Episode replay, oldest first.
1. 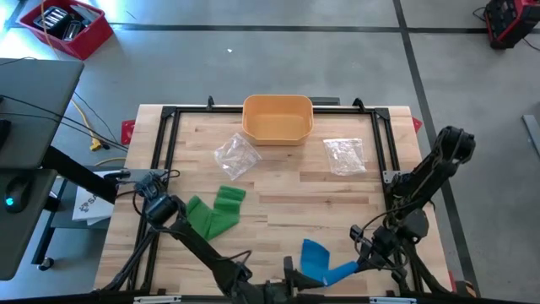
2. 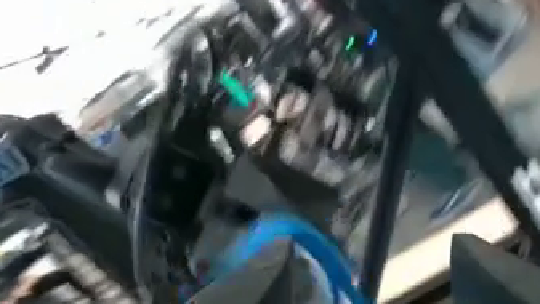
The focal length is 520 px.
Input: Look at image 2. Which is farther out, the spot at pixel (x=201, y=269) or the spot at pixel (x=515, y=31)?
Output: spot at pixel (x=515, y=31)
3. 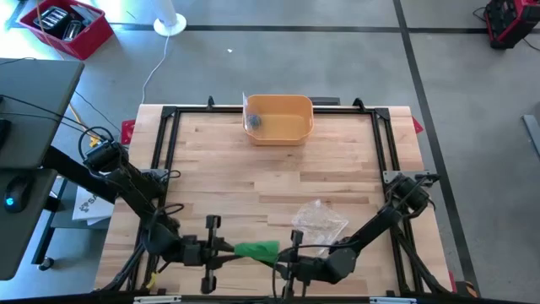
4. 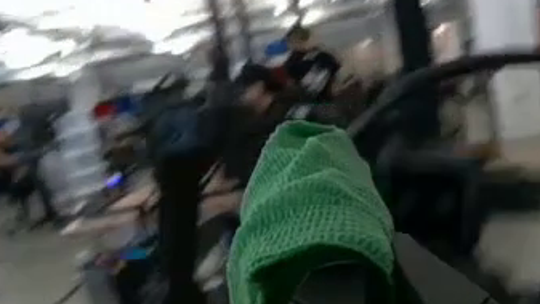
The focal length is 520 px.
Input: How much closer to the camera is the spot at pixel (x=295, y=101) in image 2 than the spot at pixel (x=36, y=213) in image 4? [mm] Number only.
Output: 4303
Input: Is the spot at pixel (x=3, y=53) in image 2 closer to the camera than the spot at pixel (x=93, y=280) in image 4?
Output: No
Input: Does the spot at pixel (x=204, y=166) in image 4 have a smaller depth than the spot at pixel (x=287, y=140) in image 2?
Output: No
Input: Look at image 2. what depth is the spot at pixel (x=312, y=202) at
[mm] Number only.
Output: 273
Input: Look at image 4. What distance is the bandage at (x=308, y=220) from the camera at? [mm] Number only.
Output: 94
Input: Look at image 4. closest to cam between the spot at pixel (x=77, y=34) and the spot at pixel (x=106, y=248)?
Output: spot at pixel (x=106, y=248)
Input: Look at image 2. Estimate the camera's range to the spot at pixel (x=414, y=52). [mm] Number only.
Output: 378
